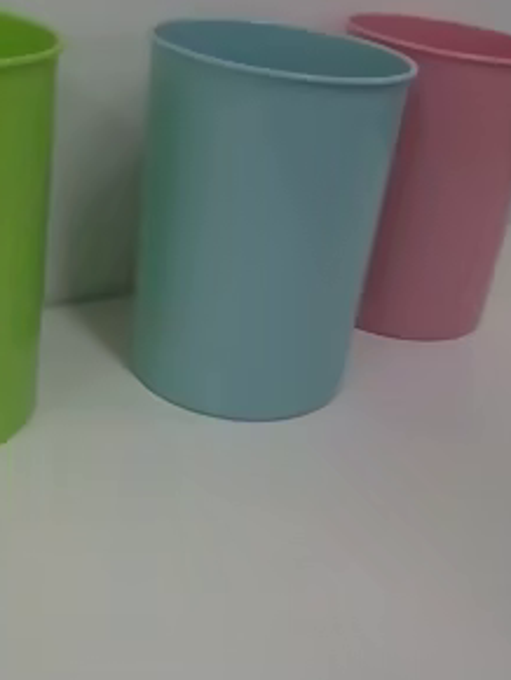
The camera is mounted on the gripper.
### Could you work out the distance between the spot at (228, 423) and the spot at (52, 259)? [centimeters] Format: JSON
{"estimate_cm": 18.3}

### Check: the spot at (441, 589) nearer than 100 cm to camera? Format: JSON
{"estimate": true}

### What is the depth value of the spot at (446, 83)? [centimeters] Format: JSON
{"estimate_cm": 59.9}

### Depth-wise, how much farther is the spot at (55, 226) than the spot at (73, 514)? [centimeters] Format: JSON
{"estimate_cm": 15.9}

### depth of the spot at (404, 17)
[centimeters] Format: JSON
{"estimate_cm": 71.0}

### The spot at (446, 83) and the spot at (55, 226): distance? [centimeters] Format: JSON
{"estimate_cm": 28.0}

